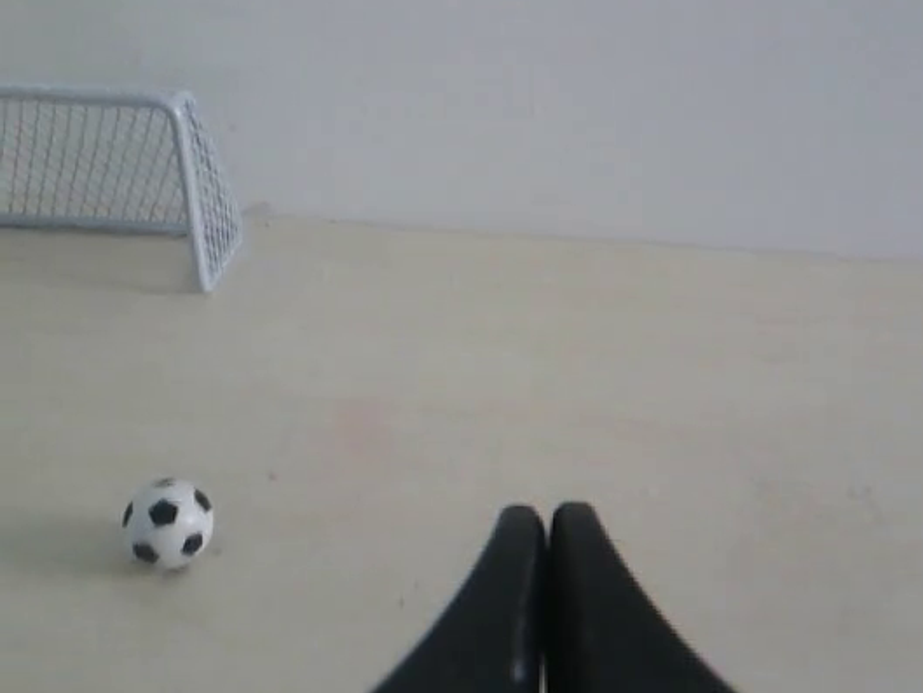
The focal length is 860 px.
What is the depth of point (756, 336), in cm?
59.0
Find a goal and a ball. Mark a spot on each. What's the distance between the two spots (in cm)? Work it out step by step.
Goal: pixel (110, 161), depth: about 64.2 cm
Ball: pixel (168, 515), depth: about 35.7 cm
Offset across the image: about 26.5 cm
Depth offset = 64.2 - 35.7 = 28.5 cm
Straight-line distance = sqrt(offset across the image^2 + depth offset^2) = sqrt(26.5^2 + 28.5^2) = 38.9 cm
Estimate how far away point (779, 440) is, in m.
0.487
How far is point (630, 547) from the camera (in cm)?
40.5
